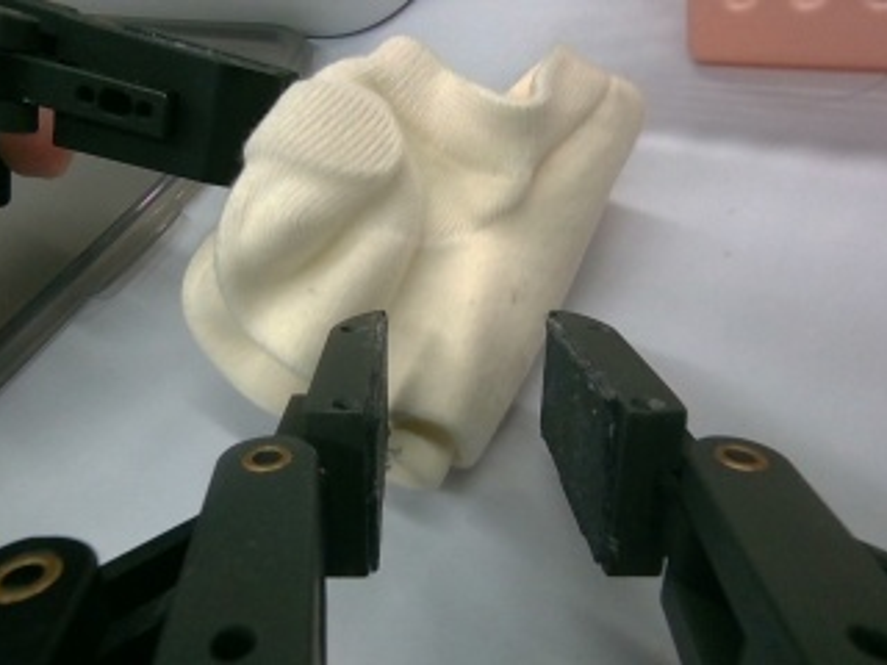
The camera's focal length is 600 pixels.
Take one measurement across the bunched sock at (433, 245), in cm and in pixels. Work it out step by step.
Real size ≈ 5.9 cm
Endpoints: (246, 156), (559, 305)
Apparent size = √((559 - 246)² + (305 - 156)²) = 347 px
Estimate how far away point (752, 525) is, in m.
0.06
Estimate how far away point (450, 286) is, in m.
0.11
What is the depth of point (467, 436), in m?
0.10
